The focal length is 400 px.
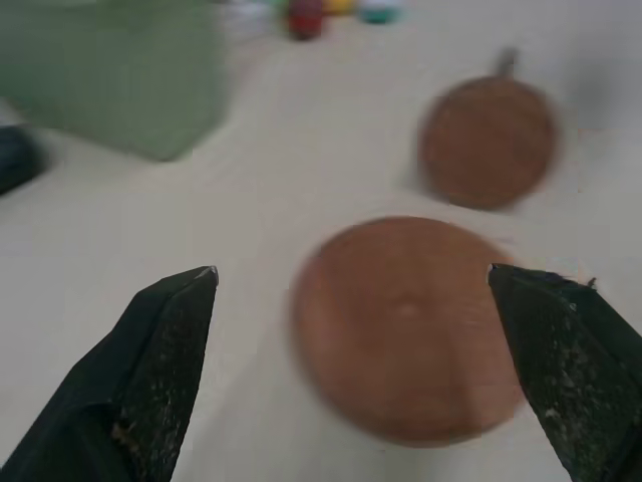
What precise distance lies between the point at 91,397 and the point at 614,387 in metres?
0.08

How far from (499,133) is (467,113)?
0.073 ft

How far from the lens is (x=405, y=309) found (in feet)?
0.69

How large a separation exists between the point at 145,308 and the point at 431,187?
25.1 centimetres

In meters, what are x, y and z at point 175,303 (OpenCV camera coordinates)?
(-0.028, 0.012, 0.075)

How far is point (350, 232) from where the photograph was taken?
249mm

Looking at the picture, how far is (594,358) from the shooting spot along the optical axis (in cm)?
6.4

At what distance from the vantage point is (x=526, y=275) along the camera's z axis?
3.40 inches

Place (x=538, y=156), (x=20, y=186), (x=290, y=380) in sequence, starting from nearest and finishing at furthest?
1. (x=290, y=380)
2. (x=538, y=156)
3. (x=20, y=186)

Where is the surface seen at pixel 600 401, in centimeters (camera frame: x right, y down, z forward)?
(4.5, 2.6, 6.3)

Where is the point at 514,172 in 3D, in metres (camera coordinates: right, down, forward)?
(0.121, -0.044, 0.247)

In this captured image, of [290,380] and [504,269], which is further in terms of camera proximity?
[290,380]

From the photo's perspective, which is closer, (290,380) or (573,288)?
(573,288)

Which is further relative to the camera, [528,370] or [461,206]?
[461,206]

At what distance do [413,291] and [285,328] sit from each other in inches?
2.90

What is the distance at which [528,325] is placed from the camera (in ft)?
0.27

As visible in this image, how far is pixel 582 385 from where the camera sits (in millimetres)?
67

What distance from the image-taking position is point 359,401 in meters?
0.18

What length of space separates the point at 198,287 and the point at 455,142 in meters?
0.21

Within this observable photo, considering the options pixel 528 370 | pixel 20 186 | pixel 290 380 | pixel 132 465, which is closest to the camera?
pixel 132 465

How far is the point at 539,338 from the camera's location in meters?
0.08

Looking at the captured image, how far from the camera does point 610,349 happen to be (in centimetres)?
6.1

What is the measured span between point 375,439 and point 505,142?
18.6cm
